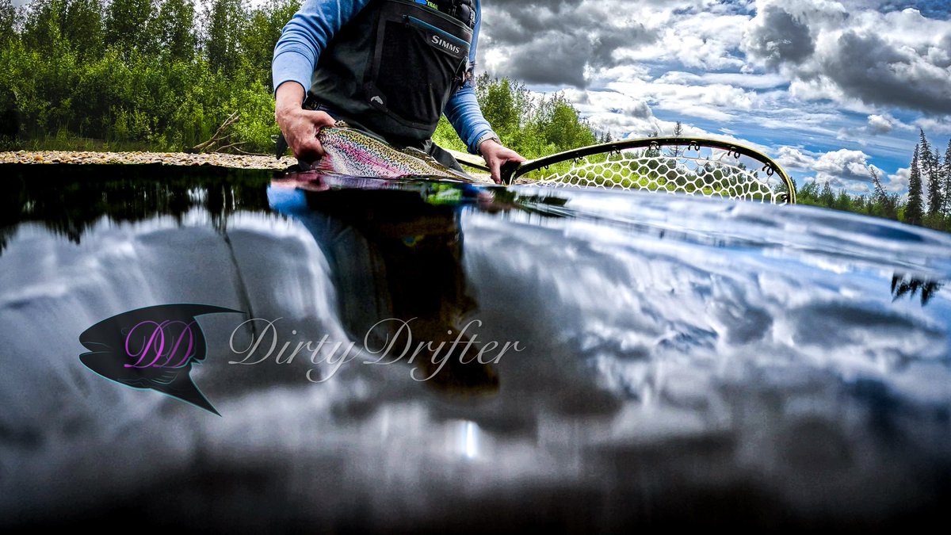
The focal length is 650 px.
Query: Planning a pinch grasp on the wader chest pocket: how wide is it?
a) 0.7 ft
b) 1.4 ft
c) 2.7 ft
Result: a) 0.7 ft
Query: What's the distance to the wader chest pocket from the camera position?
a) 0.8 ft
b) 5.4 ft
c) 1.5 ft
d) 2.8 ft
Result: b) 5.4 ft
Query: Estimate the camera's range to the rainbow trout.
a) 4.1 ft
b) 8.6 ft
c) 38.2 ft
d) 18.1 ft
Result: a) 4.1 ft
